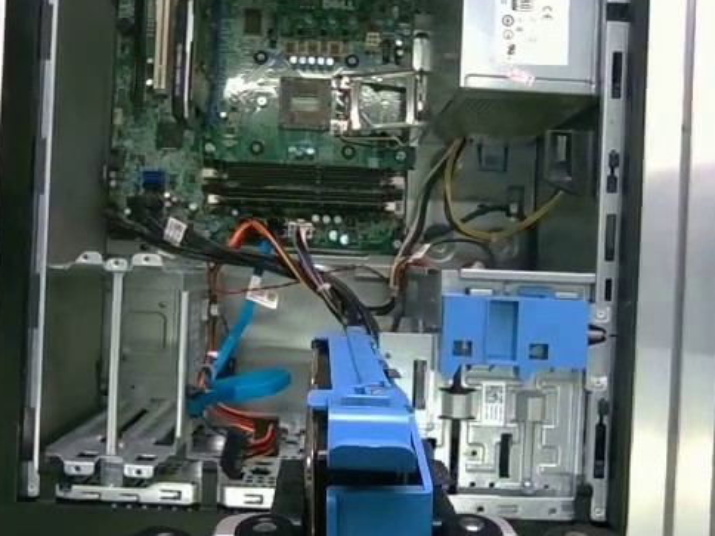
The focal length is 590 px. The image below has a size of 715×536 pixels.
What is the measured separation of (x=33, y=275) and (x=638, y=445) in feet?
1.608

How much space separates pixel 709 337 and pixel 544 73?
31.1cm

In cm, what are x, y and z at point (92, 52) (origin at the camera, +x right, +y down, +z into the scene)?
(-19.1, -15.5, 40.6)

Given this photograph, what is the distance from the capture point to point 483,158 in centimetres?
49.3

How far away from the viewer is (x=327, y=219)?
467mm

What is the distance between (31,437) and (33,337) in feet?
0.187

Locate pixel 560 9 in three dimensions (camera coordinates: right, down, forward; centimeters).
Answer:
(11.7, -15.0, 34.4)

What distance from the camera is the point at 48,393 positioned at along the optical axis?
335 millimetres

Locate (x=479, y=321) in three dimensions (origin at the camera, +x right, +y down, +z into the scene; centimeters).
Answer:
(6.7, 2.9, 33.0)

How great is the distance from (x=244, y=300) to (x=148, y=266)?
109mm

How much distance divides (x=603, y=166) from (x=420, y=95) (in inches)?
6.67

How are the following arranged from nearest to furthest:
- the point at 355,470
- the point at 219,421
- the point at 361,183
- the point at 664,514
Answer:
1. the point at 355,470
2. the point at 219,421
3. the point at 361,183
4. the point at 664,514

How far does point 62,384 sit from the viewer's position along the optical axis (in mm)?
376

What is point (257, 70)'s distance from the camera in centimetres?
47.4

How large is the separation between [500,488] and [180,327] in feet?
0.683

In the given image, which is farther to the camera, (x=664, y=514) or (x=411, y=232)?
(x=664, y=514)

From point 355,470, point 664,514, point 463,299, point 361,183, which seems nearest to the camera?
point 355,470

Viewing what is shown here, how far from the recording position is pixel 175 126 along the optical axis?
46.8 centimetres

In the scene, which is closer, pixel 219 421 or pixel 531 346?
pixel 531 346

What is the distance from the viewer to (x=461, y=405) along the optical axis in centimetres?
33.4

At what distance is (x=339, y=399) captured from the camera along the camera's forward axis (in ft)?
0.489

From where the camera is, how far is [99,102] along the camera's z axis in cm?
43.4

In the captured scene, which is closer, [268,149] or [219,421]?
[219,421]
